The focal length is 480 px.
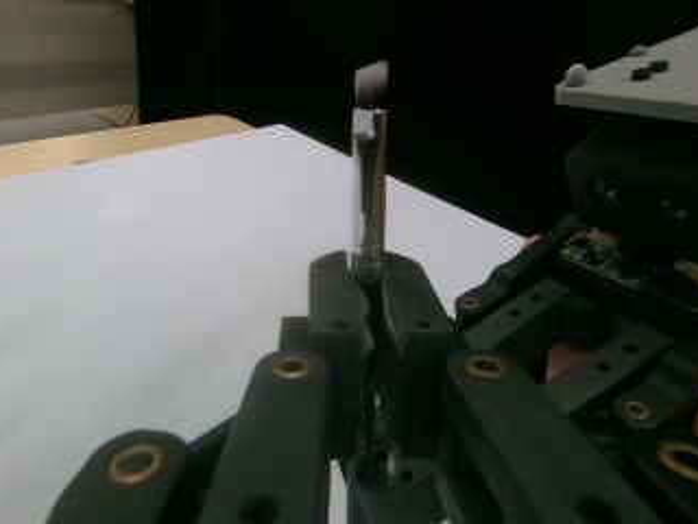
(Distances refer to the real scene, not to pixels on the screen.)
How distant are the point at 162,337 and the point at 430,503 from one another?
19.4 cm

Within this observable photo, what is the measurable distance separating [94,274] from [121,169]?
0.155 metres

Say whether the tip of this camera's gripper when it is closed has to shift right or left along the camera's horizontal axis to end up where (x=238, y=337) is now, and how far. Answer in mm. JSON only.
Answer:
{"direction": "left", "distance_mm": 67}

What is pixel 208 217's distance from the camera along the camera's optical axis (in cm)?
37.9

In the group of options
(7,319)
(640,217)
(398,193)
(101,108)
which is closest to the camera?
(640,217)

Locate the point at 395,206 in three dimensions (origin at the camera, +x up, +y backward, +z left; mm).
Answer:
(57, -489, -47)

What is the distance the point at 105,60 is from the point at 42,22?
0.238 m

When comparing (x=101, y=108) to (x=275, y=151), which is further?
(x=101, y=108)

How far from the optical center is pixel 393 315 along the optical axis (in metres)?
0.084

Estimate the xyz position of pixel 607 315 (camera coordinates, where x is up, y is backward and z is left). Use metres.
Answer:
(-0.017, -0.154, -0.081)

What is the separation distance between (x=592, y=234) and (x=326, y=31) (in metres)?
1.100

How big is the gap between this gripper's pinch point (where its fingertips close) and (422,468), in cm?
4.2

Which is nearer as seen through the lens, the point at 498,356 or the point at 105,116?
the point at 498,356

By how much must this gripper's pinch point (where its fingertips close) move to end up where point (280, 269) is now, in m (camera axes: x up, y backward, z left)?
(0.002, -0.231, 0.053)

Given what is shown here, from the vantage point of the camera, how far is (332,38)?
1112 mm

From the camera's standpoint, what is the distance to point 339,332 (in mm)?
78

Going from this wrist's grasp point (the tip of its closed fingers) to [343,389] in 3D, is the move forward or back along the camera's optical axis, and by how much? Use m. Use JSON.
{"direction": "back", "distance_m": 0.034}

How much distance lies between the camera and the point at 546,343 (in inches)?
6.37

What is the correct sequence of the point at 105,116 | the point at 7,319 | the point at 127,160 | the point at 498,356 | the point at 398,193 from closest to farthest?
the point at 498,356, the point at 7,319, the point at 127,160, the point at 398,193, the point at 105,116

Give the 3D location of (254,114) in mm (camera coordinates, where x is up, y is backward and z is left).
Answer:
(425, -1348, 276)

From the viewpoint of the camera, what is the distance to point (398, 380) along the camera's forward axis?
3.14 inches

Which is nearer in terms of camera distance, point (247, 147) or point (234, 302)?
point (234, 302)

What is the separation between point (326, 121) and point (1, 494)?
44.32 inches

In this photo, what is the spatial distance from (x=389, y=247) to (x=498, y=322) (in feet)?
0.864

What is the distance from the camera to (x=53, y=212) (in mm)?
325

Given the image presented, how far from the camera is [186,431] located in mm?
216

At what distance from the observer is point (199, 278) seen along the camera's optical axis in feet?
1.023
